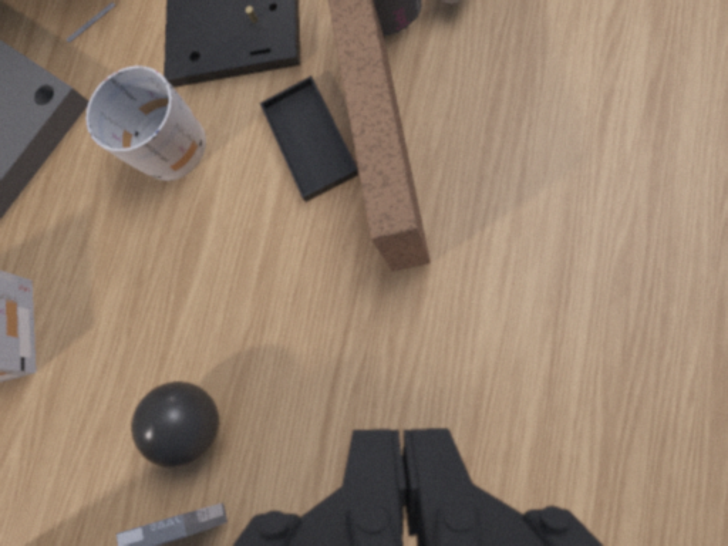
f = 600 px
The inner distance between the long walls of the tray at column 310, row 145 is 4 cm.
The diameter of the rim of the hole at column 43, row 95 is 2 cm.
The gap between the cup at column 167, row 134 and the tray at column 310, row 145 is 5 cm.
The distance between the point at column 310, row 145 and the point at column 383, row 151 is 11 cm.
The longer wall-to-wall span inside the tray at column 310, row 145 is 9 cm.
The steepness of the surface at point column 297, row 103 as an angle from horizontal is 1°.
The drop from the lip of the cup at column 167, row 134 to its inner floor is 6 cm.
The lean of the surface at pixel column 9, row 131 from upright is 90°.
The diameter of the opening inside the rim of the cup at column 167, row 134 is 6 cm.
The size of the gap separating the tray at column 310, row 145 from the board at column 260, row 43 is 2 cm.
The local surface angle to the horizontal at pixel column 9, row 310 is 90°.
